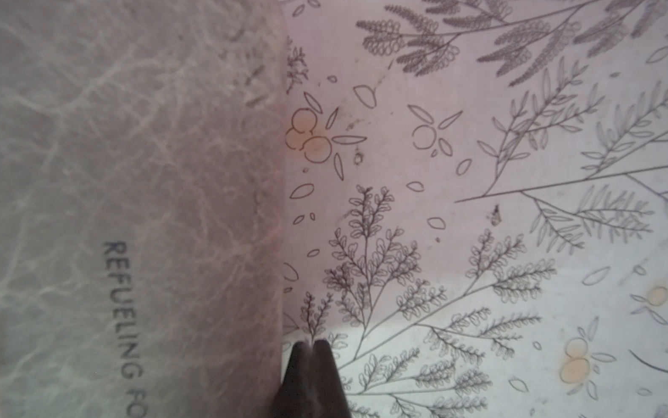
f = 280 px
Operator: Would you say the grey case at pixel (106, 168) lies more than 10cm from where the camera is?
Robot: No
Operator: Along the viewing direction, how far away is the spot at (297, 191)? Roughly is fine.
Robot: 10cm
Operator: Calculate the distance from the grey case at pixel (106, 168) to the spot at (379, 192). Roughly is fine.
Robot: 8cm
